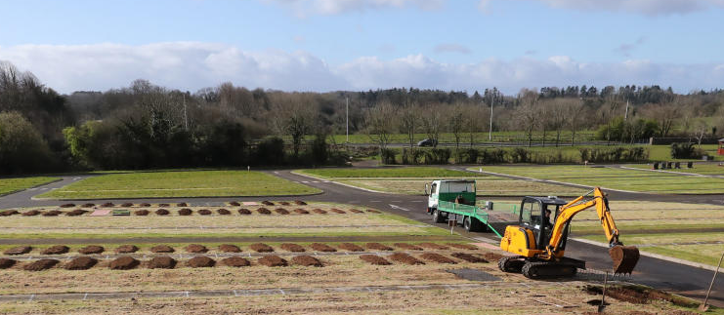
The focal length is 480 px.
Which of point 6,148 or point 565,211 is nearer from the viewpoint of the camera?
point 565,211

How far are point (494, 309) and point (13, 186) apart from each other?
5459 centimetres

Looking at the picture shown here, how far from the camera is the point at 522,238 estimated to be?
21.4m

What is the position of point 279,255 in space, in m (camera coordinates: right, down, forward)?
(-4.05, 4.75, 22.70)

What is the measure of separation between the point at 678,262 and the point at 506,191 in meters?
28.5

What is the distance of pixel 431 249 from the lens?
83.9ft

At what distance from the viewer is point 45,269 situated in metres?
18.2

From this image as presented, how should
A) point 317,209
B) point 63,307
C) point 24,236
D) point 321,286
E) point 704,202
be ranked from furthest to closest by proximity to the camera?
point 704,202 > point 317,209 > point 24,236 > point 321,286 > point 63,307

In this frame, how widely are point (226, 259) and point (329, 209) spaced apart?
1802 centimetres

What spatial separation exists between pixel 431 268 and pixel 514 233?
3957 mm

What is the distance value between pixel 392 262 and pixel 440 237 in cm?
816

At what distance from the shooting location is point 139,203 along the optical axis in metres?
40.4

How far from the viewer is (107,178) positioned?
199ft

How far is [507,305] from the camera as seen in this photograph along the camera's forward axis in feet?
54.4

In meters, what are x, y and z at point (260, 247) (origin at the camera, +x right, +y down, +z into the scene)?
(-5.29, 4.63, 23.93)

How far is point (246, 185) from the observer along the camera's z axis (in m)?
54.4

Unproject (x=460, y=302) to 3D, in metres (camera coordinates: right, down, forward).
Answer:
(3.21, 4.97, 16.65)

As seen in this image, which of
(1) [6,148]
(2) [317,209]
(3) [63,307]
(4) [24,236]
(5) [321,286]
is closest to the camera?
(3) [63,307]

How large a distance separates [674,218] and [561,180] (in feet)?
94.1

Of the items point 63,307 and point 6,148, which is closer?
point 63,307

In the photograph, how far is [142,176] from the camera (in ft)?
215

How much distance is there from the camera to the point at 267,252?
23.2m

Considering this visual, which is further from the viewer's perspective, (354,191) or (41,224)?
(354,191)
